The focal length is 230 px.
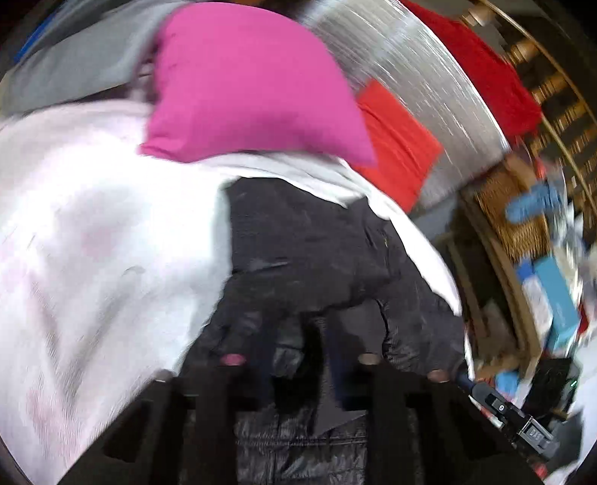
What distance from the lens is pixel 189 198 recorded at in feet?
0.739

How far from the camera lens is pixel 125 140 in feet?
0.681

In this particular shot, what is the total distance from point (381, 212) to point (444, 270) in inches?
16.32

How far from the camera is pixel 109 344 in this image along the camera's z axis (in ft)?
0.364

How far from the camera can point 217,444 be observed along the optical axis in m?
0.040

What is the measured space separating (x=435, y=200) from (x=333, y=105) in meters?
0.852

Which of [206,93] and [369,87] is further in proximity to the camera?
[369,87]

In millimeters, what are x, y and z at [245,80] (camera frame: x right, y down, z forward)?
(-66, -204, 235)

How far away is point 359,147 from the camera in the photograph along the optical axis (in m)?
0.375

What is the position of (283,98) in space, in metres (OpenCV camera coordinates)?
(-0.020, -0.190, 0.264)

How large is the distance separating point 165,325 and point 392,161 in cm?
76.9

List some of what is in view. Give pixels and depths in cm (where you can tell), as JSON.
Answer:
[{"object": "red pillow", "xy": [397, 140], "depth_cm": 70.3}, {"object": "silver headboard", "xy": [412, 61]}, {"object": "white bedsheet", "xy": [91, 231]}, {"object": "shiny black quilted jacket", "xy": [310, 258]}, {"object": "magenta pillow", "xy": [250, 80], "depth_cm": 23.8}]

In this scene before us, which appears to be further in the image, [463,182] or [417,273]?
[463,182]

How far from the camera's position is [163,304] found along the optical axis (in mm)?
155

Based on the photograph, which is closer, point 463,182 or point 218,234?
point 218,234

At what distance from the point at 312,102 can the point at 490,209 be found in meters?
0.783

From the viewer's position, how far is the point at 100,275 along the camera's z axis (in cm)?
13.2

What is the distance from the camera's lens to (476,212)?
76.8cm
